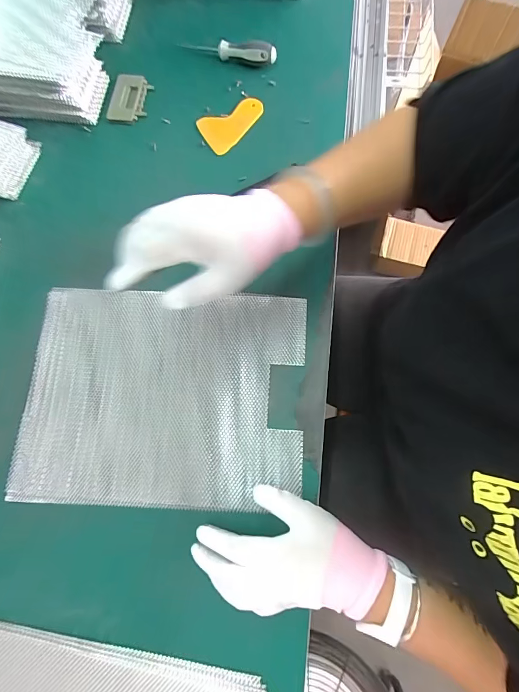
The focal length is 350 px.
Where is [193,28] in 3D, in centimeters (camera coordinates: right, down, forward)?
(-10.5, -50.8, 55.4)

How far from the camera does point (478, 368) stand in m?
0.24

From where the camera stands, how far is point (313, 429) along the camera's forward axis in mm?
403

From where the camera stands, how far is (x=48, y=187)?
50.0 centimetres

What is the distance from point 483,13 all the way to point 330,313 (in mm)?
1126

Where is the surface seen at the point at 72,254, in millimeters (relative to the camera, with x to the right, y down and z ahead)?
(-269, -131, 498)

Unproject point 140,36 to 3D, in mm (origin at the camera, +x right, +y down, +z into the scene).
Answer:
(-185, -483, 540)

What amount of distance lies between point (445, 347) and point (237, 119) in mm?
464

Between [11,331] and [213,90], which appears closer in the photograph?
[11,331]

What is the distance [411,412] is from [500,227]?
16.0 centimetres

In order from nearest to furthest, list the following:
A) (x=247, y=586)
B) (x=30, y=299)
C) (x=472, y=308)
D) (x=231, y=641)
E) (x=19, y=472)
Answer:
(x=472, y=308) < (x=247, y=586) < (x=19, y=472) < (x=231, y=641) < (x=30, y=299)

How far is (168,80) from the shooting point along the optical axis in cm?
53.4

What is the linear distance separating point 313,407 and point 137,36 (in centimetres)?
62.5

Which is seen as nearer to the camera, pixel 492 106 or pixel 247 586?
pixel 492 106

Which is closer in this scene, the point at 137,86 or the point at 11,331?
the point at 11,331

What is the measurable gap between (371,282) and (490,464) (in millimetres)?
432

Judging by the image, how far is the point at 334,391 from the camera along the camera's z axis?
0.65 meters

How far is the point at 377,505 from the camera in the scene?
48.8 cm

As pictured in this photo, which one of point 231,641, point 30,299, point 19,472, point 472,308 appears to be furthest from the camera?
point 30,299

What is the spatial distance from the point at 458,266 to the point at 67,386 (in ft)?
1.42

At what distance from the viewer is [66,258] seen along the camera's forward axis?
0.50 meters

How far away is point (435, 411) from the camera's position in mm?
274

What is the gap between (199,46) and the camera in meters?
0.54
